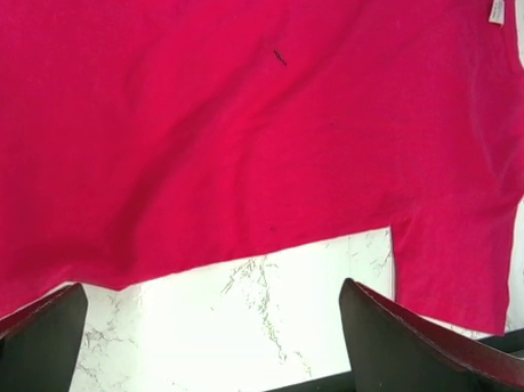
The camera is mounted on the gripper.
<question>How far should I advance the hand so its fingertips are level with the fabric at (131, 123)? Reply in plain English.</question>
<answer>Measured along the approach axis, the fingertips are short of the fabric at (131, 123) by 20.0 cm.</answer>
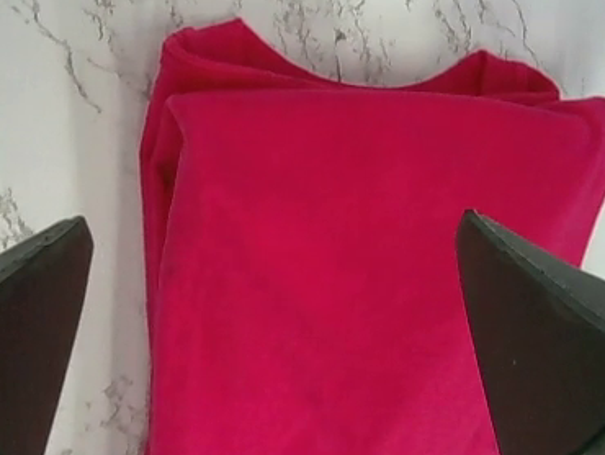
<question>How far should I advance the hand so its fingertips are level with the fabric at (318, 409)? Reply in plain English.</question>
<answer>Measured along the approach axis, the fingertips are short of the fabric at (318, 409) by 0.9 cm.</answer>
